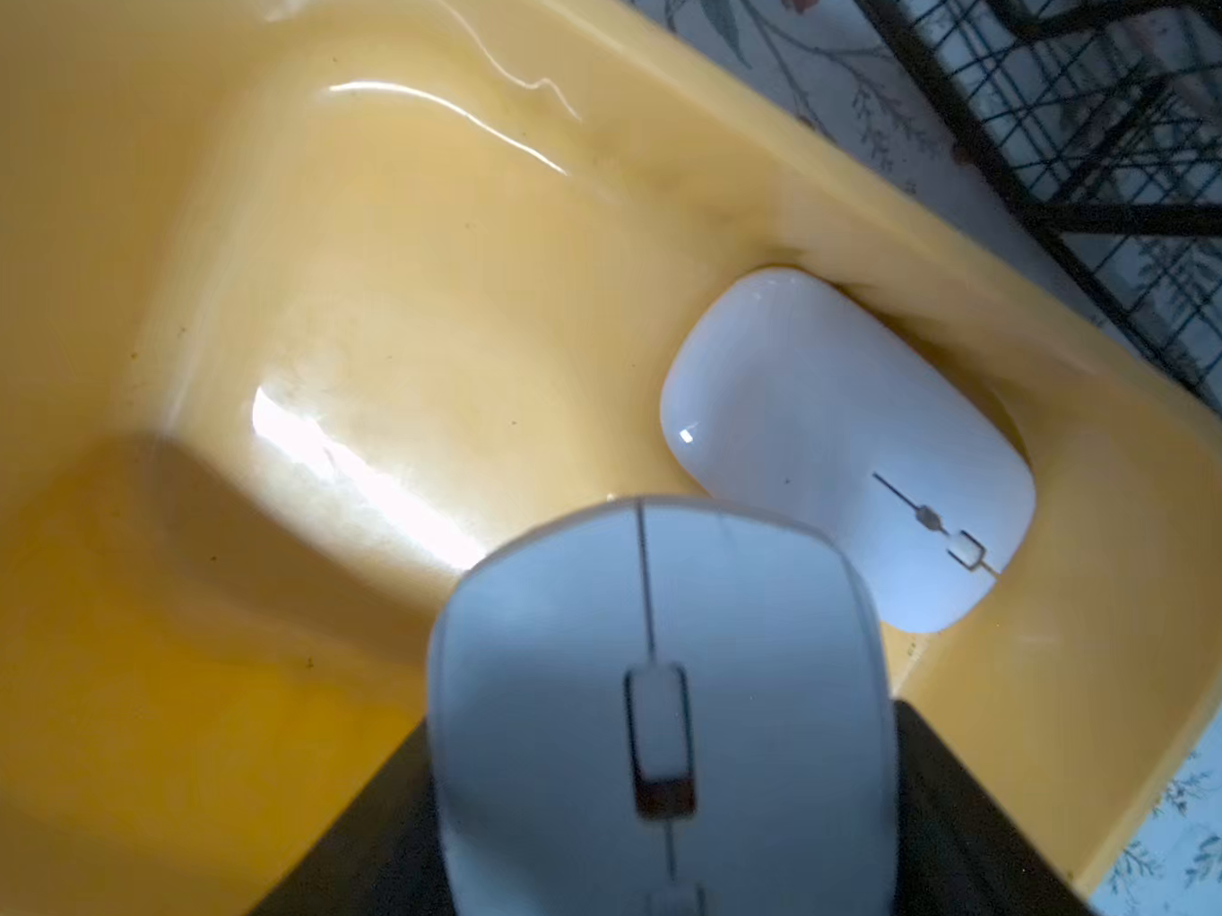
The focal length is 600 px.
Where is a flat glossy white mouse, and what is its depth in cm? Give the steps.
Location: (842, 448)
Opposite edges: (690, 331), (1008, 563)
Size in pixels = √((1008 - 690)² + (563 - 331)²) = 394 px
Actual size ≈ 10.4 cm
Depth = focal length · actual size / size in pixels = 600 · 10.4 / 394 = 15.8 cm
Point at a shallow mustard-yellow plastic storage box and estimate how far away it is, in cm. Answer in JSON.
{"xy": [125, 327], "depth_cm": 12.7}
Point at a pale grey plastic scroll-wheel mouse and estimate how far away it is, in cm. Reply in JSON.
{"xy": [658, 698], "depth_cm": 6.8}
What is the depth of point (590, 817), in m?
0.07
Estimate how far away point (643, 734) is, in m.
0.07
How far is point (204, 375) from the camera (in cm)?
13.7
